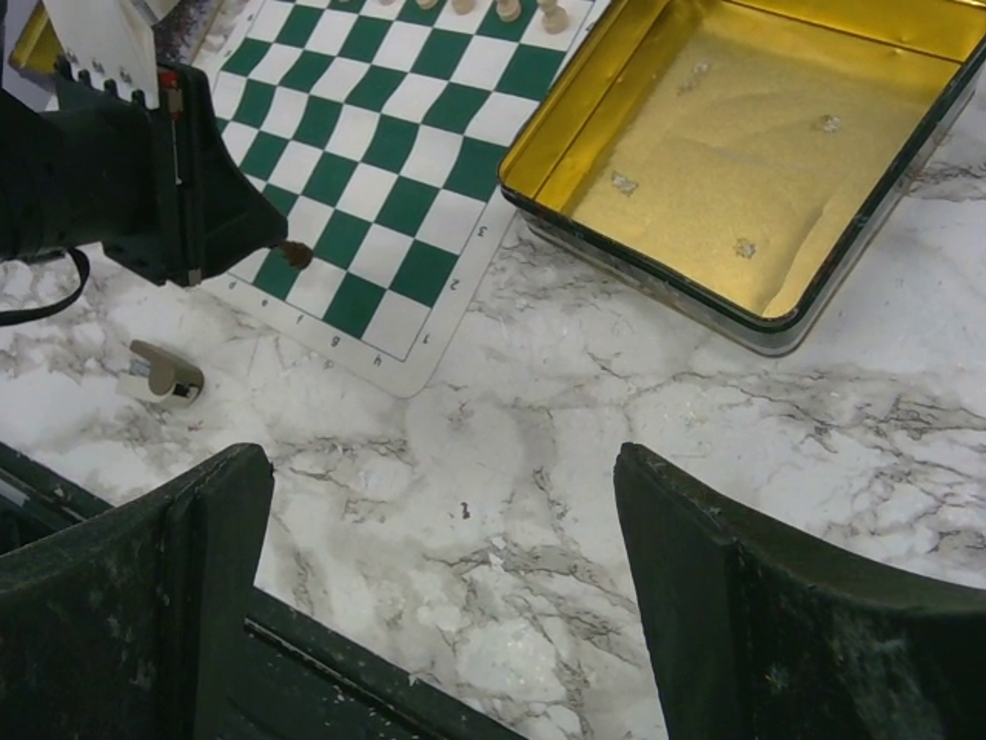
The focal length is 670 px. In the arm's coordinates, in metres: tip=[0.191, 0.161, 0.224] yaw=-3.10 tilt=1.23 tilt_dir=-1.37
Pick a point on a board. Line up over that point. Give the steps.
Board: pixel (379, 93)
Spot straight below the gripper: (630, 534)
Error right in the picture ≈ -0.147 m
Error up in the picture ≈ 0.311 m
Picture right, in the arm's axes = (cos(yaw), sin(yaw)) = (cos(-3.10), sin(-3.10)) = (-0.999, -0.042)
Picture up, in the arm's axes = (-sin(yaw), cos(yaw)) = (0.042, -0.999)
Move = error right × picture right + error up × picture up = -0.147 × (-0.999, -0.042) + 0.311 × (0.042, -0.999) = (0.160, -0.305) m
Goal = tip + move = (0.191, 0.161) + (0.160, -0.305) = (0.351, -0.144) m
Length of the move = √(0.160² + (-0.305)²) = 0.344 m
Lined up before moving (within 0.02 m)? 0.344 ≥ 0.02, so no
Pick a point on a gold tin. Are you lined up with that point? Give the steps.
Gold tin: pixel (743, 119)
Spot straight below the gripper: (630, 534)
Error right in the picture ≈ 0.082 m
Error up in the picture ≈ 0.213 m
Picture right, in the arm's axes = (cos(yaw), sin(yaw)) = (cos(-3.10), sin(-3.10)) = (-0.999, -0.042)
Picture up, in the arm's axes = (-sin(yaw), cos(yaw)) = (0.042, -0.999)
Move = error right × picture right + error up × picture up = 0.082 × (-0.999, -0.042) + 0.213 × (0.042, -0.999) = (-0.073, -0.216) m
Goal = tip + move = (0.191, 0.161) + (-0.073, -0.216) = (0.118, -0.055) m
Length of the move = √((-0.073)² + (-0.216)²) = 0.228 m
Lined up (within 0.02 m)? 0.228 ≥ 0.02, so no
